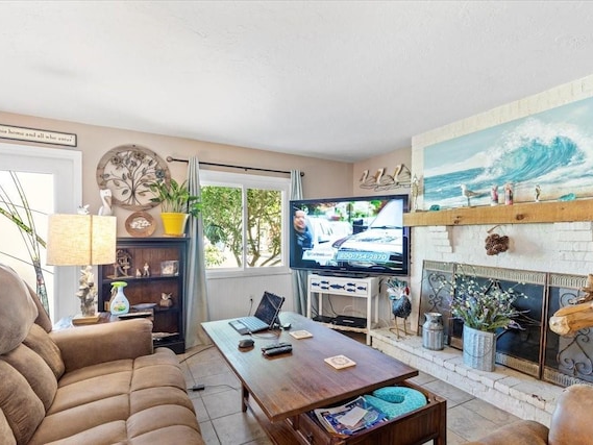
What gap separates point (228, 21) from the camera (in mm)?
1524

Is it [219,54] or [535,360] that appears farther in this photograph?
[535,360]

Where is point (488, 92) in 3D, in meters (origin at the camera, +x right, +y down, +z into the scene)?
(1.40, -0.95, 2.24)

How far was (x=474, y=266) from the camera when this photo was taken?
2639mm

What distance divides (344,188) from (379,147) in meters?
0.91

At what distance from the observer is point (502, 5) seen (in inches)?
54.6

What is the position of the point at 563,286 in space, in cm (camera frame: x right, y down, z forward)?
(183, 43, 209)

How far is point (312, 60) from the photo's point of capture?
1860 millimetres

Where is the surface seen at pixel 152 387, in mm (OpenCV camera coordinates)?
(-702, 805, 1530)

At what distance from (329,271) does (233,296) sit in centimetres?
116

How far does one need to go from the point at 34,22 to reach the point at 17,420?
1.77m

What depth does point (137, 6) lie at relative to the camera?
143 cm

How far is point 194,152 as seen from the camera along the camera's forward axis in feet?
11.3

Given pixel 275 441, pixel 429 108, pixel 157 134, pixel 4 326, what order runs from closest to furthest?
1. pixel 4 326
2. pixel 275 441
3. pixel 429 108
4. pixel 157 134

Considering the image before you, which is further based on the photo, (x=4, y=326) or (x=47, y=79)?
(x=47, y=79)

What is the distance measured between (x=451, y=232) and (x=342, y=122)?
4.75 feet

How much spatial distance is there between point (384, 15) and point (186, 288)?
291 cm

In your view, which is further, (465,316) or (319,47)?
(465,316)

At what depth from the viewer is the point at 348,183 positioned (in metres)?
4.47

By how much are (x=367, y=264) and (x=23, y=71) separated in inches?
125

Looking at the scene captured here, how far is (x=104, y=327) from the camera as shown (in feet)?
6.27

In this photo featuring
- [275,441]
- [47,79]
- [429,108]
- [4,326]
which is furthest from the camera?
[429,108]

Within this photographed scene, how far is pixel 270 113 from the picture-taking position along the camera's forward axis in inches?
105
